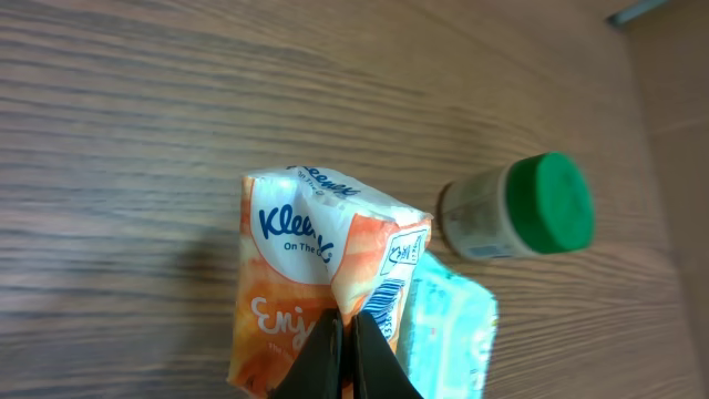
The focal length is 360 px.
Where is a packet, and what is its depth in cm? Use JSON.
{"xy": [334, 242], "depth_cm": 9.2}
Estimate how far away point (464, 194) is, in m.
0.26
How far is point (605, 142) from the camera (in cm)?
48.4
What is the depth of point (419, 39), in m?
0.32
